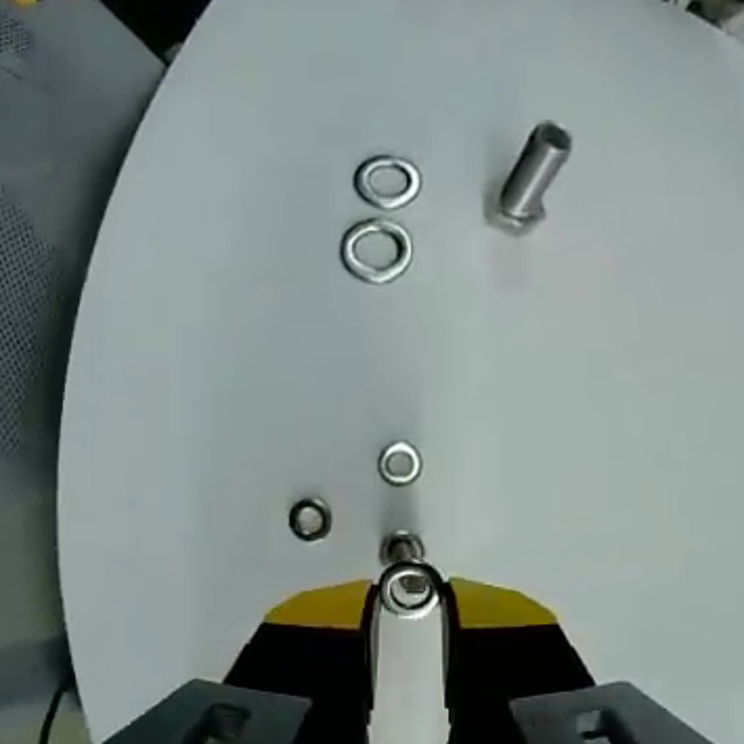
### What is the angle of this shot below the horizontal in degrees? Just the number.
78

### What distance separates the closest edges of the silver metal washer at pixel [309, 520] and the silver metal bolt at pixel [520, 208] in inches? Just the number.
6.5

